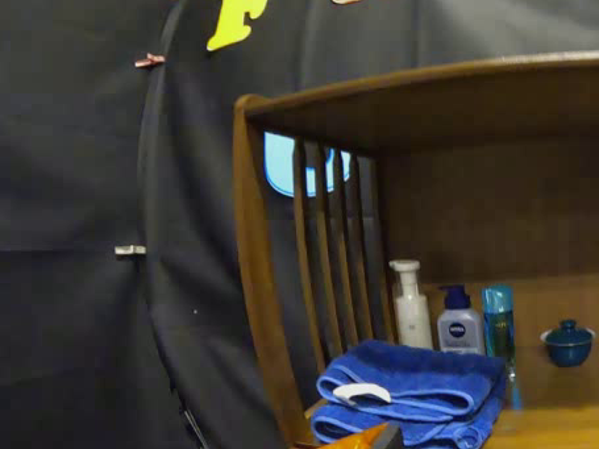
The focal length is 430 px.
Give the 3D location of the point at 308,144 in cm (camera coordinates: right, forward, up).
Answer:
(0.7, 54.1, 11.3)

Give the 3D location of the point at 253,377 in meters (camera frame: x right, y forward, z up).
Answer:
(-0.176, 1.239, -0.504)

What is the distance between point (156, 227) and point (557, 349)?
1.133 m

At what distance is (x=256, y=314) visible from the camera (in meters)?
0.404

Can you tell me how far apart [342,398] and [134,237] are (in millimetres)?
1054

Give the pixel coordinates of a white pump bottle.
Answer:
(410, 303)

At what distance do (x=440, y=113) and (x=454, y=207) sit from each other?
263 millimetres

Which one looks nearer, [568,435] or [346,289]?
[568,435]

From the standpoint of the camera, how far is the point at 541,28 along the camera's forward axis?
816 mm

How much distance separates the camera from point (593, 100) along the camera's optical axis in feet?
1.118

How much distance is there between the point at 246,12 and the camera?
4.049 ft

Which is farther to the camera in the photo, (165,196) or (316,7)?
(165,196)

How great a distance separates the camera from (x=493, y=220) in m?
0.612

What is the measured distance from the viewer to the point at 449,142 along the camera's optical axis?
0.584m

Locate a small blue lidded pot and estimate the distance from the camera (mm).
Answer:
(568,343), 444 mm

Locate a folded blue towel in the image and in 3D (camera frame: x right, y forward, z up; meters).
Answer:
(412, 396), at (0.097, 0.380, -0.192)

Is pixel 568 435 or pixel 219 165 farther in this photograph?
pixel 219 165

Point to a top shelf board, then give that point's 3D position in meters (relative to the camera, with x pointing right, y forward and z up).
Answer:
(548, 86), at (0.202, 0.312, 0.145)

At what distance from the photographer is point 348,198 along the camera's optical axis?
2.090 feet

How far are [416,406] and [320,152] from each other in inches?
13.89

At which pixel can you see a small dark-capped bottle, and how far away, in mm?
[460, 321], 534 mm

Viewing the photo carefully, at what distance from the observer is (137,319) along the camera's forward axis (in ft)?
4.048
